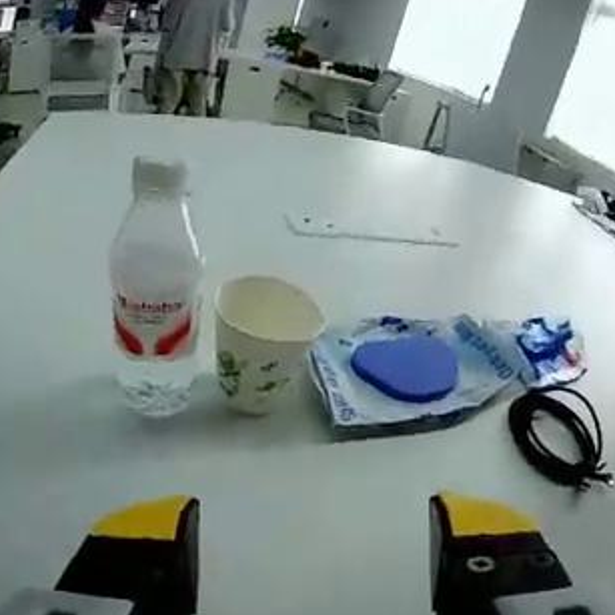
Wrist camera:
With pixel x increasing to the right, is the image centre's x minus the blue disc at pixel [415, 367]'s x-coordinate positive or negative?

Negative.

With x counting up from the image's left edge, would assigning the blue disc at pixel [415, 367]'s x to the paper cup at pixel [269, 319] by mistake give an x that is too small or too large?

Too large.

